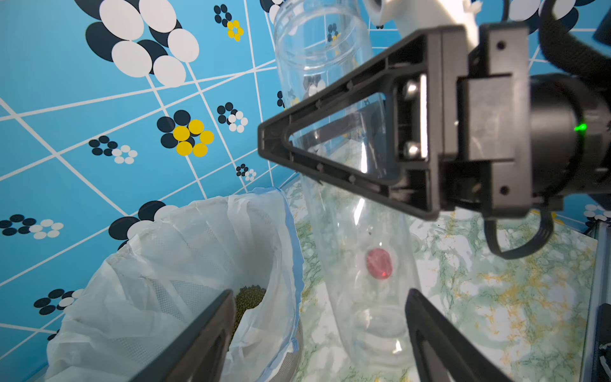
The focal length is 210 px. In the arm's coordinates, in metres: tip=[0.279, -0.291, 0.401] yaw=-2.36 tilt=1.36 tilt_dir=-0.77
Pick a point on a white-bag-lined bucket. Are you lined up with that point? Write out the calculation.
White-bag-lined bucket: pixel (197, 231)
Spot straight below the gripper: below the image
Offset right in the image ≈ -0.216 m
Offset up in the image ≈ 0.184 m
Image right, in the arm's axes = (cos(yaw), sin(yaw)) = (cos(-2.36), sin(-2.36)) = (-0.710, -0.704)
Image up, in the arm's axes = (-sin(yaw), cos(yaw)) = (0.704, -0.710)
Move = offset right * image right + offset up * image up = -0.216 * (-0.710, -0.704) + 0.184 * (0.704, -0.710) = (0.283, 0.021) m
Goal = tip + move = (0.279, -0.291) + (0.283, 0.021) = (0.562, -0.270) m
Distance to move = sqrt(0.283^2 + 0.021^2) = 0.284 m
Lined up (within 0.02 m)? 0.284 >= 0.02, so no
